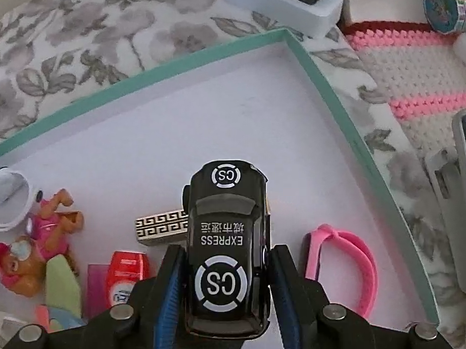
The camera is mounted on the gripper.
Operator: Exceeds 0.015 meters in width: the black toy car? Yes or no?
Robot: Yes.
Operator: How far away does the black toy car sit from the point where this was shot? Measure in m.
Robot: 0.095 meters.
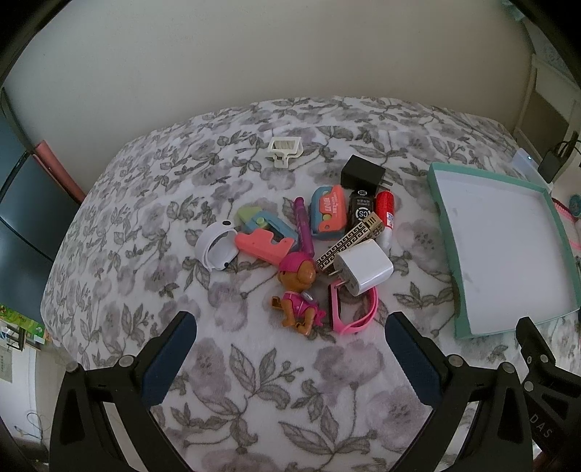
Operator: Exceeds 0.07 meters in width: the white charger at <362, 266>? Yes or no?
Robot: No.
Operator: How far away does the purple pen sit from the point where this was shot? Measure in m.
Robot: 0.253 meters.
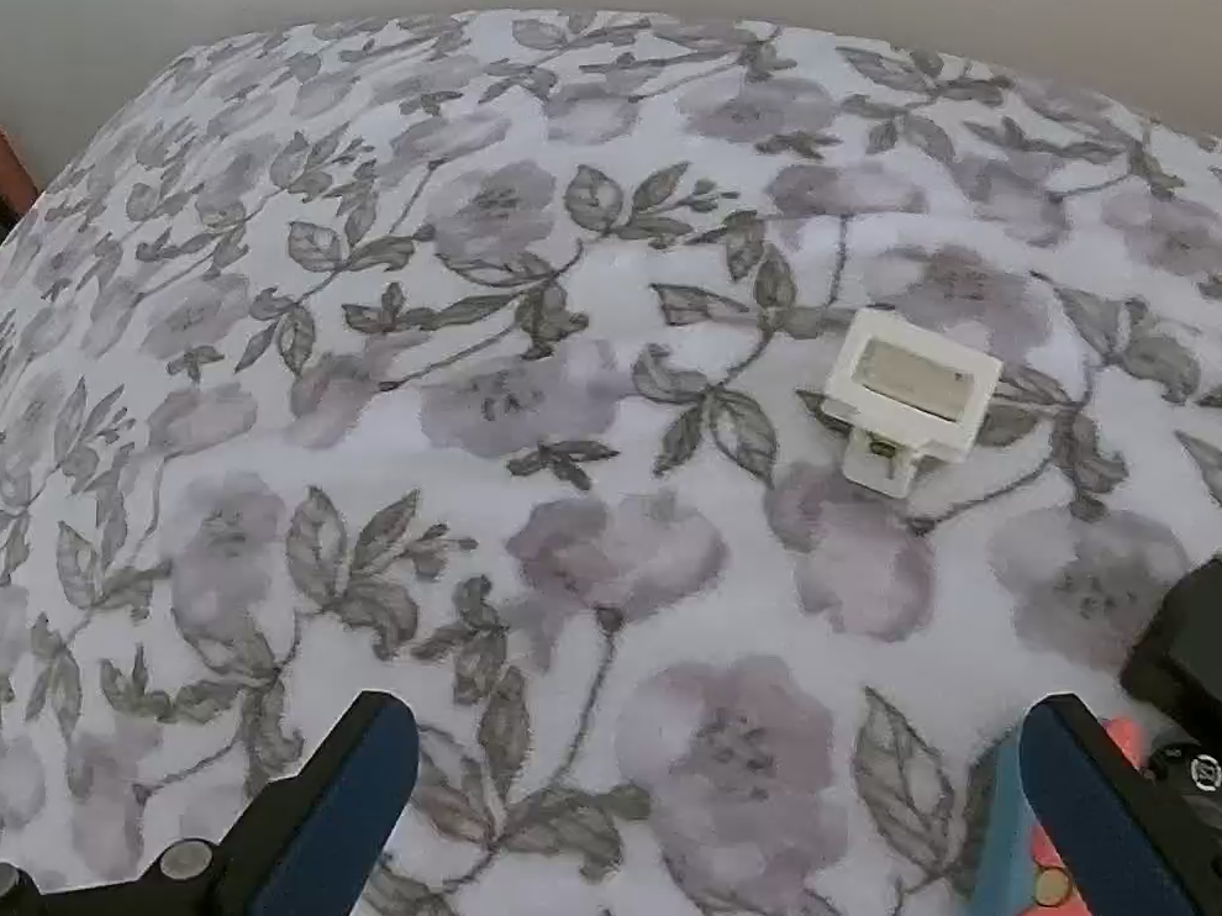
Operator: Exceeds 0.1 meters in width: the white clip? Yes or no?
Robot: No.
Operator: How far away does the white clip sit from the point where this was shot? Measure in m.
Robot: 0.233 meters.
